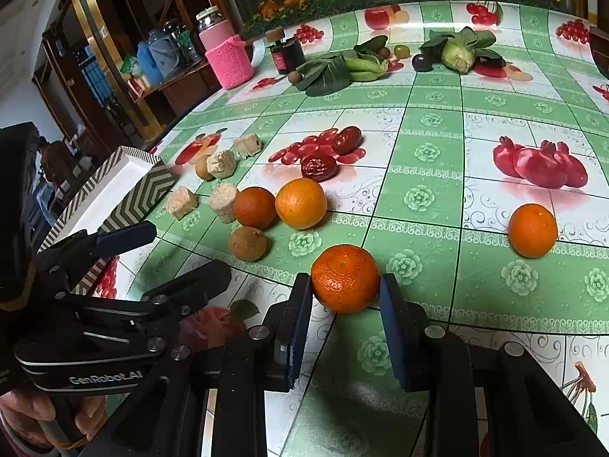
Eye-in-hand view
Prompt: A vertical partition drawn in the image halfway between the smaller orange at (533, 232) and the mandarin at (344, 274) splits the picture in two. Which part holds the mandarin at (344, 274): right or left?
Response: left

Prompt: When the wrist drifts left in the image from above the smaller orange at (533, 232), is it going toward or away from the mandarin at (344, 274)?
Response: toward

